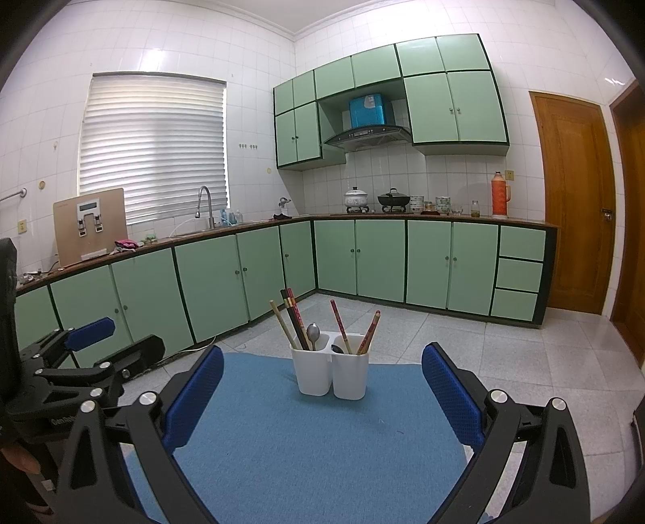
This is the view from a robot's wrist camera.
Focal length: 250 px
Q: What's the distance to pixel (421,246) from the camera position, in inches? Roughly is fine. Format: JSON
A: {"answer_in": 71}
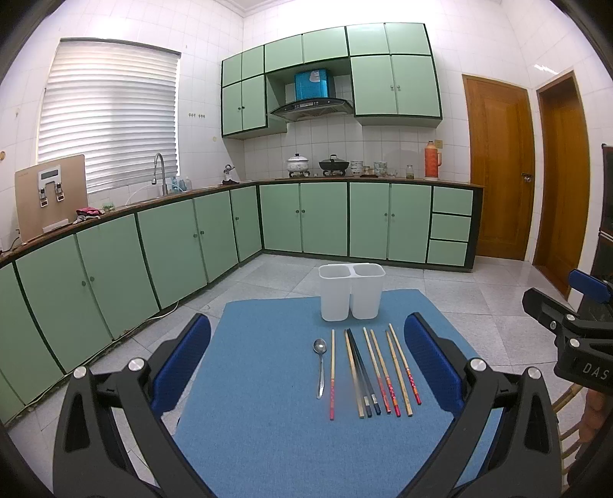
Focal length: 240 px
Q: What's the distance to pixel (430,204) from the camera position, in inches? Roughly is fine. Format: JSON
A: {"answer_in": 69}
